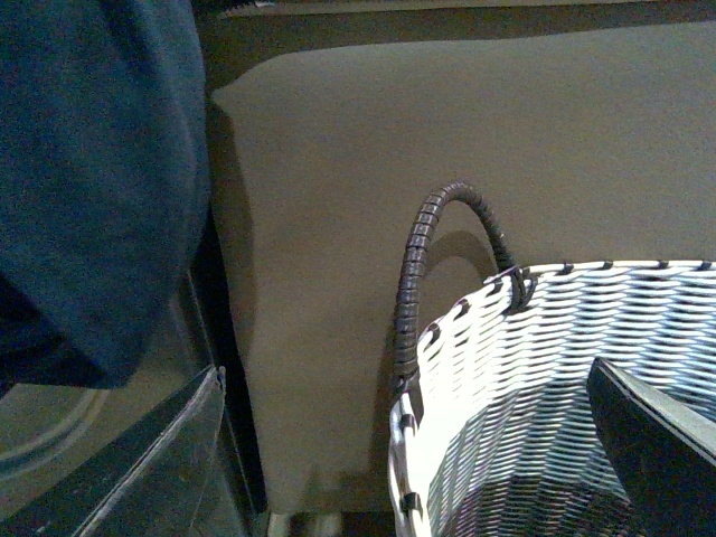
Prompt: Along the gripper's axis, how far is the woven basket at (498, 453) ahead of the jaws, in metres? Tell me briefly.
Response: Close to 0.196 m.

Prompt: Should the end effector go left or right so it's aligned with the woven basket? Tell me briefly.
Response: From what I can see, right.

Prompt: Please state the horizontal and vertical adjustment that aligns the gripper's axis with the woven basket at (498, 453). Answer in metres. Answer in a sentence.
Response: It's 0.121 m right and 0.280 m down.

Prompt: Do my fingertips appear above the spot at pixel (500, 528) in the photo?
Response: Yes.

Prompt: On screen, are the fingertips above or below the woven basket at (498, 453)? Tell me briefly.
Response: In the photo, the fingertips are above the woven basket at (498, 453).

